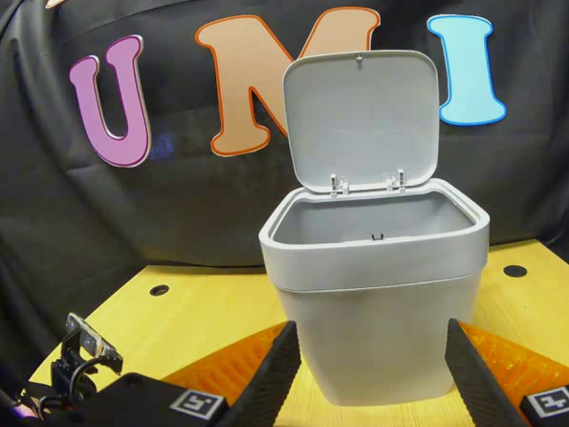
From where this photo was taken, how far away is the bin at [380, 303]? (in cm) Approximately 23.4 centimeters.
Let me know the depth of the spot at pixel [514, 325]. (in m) Approximately 0.378 meters.
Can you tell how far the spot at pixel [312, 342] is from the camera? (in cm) Approximately 27.7 centimeters.
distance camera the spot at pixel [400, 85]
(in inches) Approximately 12.4 inches.
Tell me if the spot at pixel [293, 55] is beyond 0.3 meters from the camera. Yes.
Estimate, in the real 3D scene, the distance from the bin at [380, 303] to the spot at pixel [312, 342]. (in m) Approximately 0.090 meters.
